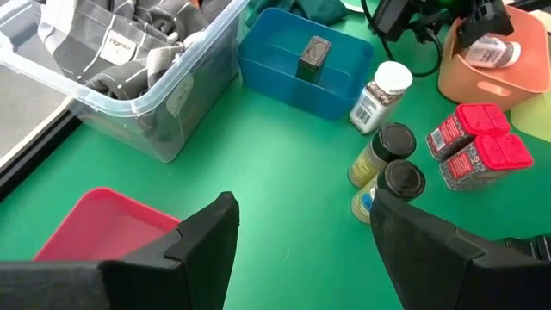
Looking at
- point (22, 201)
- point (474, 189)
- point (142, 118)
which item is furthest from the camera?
point (474, 189)

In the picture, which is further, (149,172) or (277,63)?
(277,63)

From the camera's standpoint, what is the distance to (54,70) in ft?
0.869

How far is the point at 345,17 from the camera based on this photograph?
0.558 m

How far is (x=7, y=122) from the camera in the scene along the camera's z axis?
1281 mm

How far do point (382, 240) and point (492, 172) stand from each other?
0.352m

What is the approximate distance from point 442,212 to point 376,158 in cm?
15.4

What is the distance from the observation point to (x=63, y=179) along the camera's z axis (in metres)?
0.349

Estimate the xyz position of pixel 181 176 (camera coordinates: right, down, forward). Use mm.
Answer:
(-129, 26, 371)

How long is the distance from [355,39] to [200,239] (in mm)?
442

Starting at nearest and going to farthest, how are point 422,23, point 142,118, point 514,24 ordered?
1. point 142,118
2. point 422,23
3. point 514,24

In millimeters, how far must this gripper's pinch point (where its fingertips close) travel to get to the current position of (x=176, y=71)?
211

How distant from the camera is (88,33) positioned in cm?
26.8

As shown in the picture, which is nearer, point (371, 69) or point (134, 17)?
point (134, 17)

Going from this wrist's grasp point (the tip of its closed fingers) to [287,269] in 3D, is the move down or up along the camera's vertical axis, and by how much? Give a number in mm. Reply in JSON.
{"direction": "down", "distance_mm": 116}

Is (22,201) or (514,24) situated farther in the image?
(514,24)

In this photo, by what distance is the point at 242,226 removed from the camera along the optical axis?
35.0cm

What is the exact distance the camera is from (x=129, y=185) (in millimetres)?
357

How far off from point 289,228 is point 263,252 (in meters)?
0.045

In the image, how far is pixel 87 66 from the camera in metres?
0.271

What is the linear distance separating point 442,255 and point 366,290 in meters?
0.307

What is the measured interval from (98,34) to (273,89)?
22.7 cm

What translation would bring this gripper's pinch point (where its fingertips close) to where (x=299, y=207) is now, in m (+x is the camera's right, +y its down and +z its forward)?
(0.018, 0.048, 0.260)

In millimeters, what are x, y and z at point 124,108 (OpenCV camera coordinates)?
(-131, -42, 235)

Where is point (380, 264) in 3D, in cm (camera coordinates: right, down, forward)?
(12.8, 13.4, 34.8)

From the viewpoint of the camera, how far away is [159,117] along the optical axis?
0.289 metres

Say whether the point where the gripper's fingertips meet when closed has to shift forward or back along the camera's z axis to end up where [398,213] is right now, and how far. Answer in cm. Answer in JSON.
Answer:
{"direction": "back", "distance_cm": 2.5}
